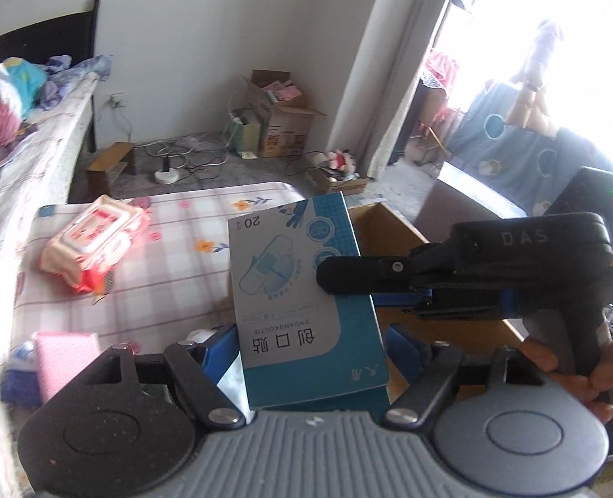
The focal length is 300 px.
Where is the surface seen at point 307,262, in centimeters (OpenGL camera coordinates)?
(0.0, -0.6, -13.9)

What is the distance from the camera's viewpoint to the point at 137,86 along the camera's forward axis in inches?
53.98

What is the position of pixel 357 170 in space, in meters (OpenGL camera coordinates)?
(0.314, 0.489, -1.811)

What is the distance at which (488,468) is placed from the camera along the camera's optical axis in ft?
0.121

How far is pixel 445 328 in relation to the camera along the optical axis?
0.454 meters

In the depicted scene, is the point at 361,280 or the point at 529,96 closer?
the point at 361,280

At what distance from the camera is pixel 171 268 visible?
1.450 feet

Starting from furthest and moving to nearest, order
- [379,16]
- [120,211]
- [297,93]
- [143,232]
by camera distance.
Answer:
[297,93]
[379,16]
[143,232]
[120,211]

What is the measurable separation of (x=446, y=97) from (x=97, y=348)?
2226mm

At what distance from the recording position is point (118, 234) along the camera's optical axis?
0.400 m

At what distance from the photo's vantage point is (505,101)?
1723 mm

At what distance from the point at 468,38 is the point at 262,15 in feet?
5.639

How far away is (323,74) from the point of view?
154.6 centimetres

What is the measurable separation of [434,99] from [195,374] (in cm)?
220.4

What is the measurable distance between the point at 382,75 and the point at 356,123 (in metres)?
0.331

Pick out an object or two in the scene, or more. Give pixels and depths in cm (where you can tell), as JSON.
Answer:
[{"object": "checked floor mat", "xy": [181, 281], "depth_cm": 42.9}, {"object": "blue packet", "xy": [16, 381]}, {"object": "pink knitted cloth", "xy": [64, 358], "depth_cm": 21.8}]

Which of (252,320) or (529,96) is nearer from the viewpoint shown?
(252,320)

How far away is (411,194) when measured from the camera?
1.908 metres
